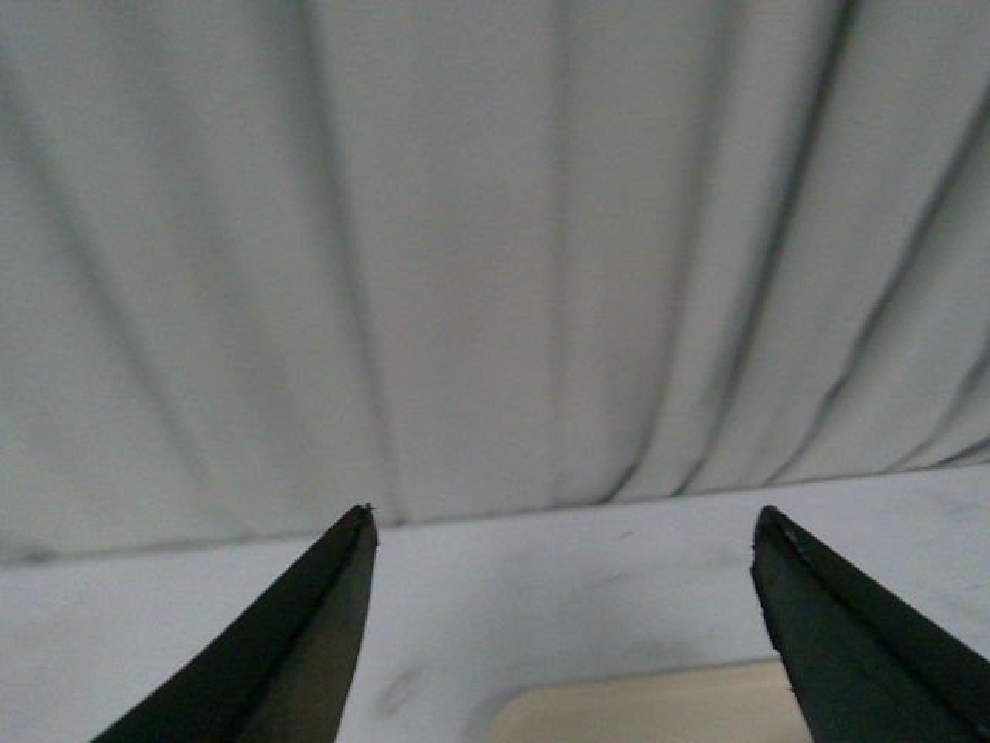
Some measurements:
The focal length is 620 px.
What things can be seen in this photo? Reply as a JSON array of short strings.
["curtain", "white tabletop", "beige object with a rounded corner", "two dark gripper fingers"]
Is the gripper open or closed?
Open
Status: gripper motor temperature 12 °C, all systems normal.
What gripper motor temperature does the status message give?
12 °C
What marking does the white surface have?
Faint grey marble-like veins
Distance and direction, both horizontal and vertical, from the gripper's aim to the point at <650, 705> in centimetres? A rough figure will do. Spell it out.
eight centimetres to the right, then twenty-eight centimetres down
